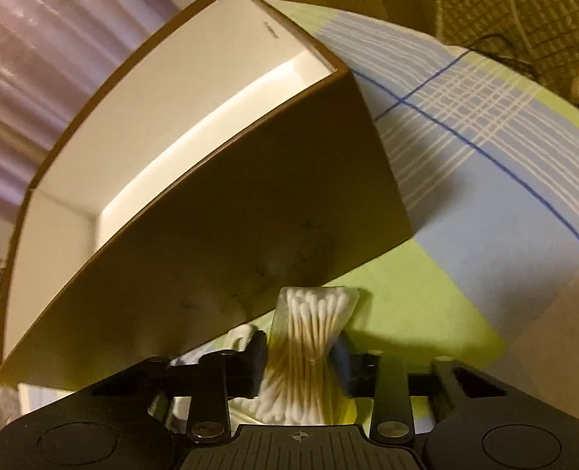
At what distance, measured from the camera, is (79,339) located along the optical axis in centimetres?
15.2

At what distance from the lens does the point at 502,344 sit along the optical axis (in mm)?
123

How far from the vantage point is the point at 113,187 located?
14.19 inches

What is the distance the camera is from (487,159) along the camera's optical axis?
16.6cm

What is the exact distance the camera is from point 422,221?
0.173 meters

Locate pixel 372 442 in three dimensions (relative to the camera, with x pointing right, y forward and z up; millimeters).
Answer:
(16, 50, -40)

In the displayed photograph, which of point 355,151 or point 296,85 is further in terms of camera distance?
point 296,85

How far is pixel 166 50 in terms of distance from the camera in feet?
0.828

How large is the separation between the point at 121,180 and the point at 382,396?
15.38 inches

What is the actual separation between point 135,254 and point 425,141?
185 mm

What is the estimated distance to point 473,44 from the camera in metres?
0.569

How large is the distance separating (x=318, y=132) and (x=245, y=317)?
0.448 feet

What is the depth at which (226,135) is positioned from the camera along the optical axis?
0.299 m

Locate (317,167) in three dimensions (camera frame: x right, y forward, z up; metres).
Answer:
(0.010, 0.108, 0.023)

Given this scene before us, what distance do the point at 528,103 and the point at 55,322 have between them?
32.8 centimetres

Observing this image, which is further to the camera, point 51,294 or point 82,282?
point 51,294

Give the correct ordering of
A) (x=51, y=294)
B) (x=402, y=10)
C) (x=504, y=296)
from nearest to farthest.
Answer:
1. (x=504, y=296)
2. (x=51, y=294)
3. (x=402, y=10)

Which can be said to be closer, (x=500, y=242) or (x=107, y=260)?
(x=107, y=260)

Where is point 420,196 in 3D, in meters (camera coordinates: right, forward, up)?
(0.080, 0.180, 0.025)

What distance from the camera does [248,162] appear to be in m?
0.096

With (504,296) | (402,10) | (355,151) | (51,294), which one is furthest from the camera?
(402,10)

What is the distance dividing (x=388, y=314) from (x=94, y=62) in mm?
1471

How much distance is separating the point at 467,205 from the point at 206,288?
15.1 centimetres
